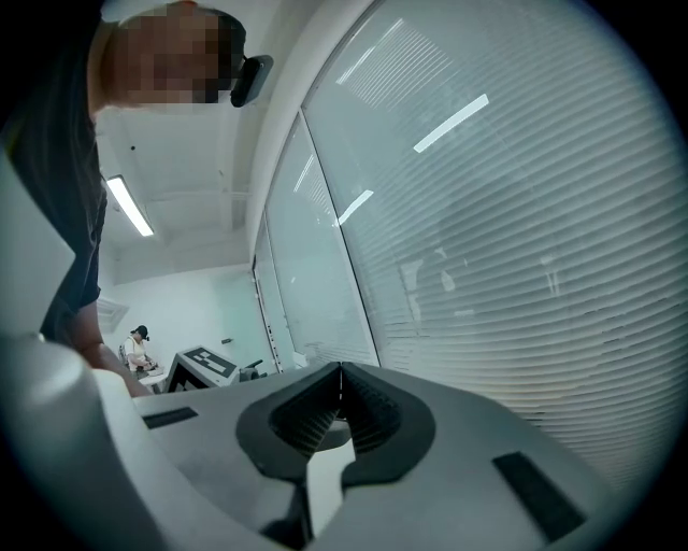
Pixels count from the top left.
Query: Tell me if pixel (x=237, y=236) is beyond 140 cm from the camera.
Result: yep
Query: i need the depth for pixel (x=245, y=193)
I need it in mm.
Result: It's 2166 mm away.
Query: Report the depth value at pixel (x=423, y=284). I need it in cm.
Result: 36.9 cm.
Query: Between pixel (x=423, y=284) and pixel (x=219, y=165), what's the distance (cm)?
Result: They're about 264.6 cm apart.
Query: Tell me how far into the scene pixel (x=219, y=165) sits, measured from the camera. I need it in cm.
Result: About 156.7 cm from the camera.
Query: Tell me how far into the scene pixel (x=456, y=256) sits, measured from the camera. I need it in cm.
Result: About 29.8 cm from the camera.
